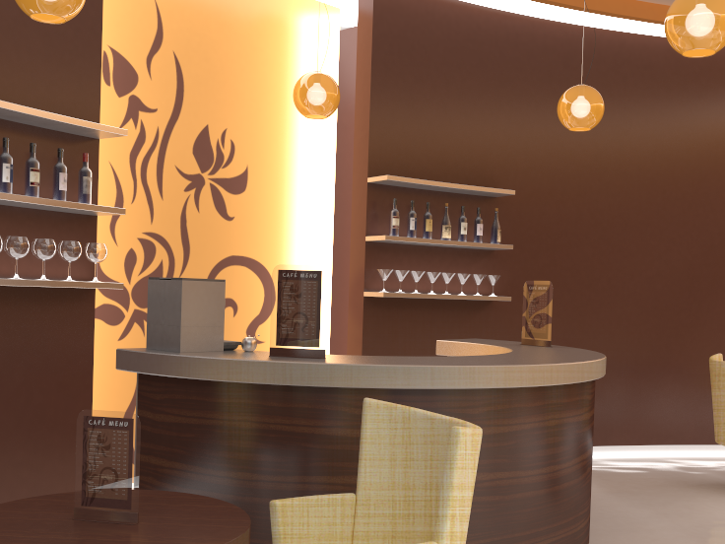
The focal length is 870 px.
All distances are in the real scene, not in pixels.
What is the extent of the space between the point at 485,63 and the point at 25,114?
13.2ft

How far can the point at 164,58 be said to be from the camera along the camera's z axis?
635 centimetres

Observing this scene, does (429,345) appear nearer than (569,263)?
Yes

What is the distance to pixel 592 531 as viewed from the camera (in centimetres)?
520

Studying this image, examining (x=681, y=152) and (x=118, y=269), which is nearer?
(x=118, y=269)

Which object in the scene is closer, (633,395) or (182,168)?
(182,168)

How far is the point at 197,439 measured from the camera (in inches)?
151

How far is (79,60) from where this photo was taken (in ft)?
16.6

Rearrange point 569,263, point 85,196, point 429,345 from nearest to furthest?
point 85,196 < point 429,345 < point 569,263

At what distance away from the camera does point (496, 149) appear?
7356 millimetres

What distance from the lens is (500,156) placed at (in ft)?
24.2

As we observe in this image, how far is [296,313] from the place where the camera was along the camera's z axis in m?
3.92

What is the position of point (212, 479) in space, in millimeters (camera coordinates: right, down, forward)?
(-656, 906, 3794)

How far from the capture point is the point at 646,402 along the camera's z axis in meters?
7.84

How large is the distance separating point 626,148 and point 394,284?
2.61 metres

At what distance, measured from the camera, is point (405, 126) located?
6903 millimetres

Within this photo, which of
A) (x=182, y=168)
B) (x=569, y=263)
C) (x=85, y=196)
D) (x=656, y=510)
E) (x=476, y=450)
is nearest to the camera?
(x=476, y=450)

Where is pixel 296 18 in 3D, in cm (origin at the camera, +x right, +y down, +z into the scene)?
(-53, -205, 719)

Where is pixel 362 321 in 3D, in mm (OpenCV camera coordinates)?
(-3, 382, 6677)

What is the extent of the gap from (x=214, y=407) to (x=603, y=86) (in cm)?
533

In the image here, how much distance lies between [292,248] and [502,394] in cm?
357

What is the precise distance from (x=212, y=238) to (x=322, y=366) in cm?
320

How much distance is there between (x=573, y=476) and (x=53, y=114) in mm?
3236
